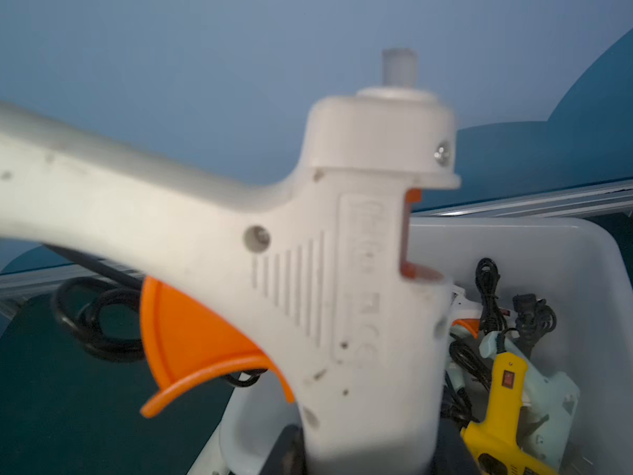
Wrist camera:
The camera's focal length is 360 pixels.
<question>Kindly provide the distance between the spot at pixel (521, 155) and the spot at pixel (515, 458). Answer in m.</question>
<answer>approx 0.357 m</answer>
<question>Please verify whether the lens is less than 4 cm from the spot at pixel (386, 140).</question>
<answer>Nope.</answer>
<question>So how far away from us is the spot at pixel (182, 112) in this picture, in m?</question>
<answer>I'd say 0.485 m.</answer>
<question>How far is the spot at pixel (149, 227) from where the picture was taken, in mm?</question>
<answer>Maybe 62 mm.</answer>
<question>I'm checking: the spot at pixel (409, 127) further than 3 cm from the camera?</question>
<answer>Yep.</answer>
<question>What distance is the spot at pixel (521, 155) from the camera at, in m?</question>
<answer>0.474 m, roughly.</answer>
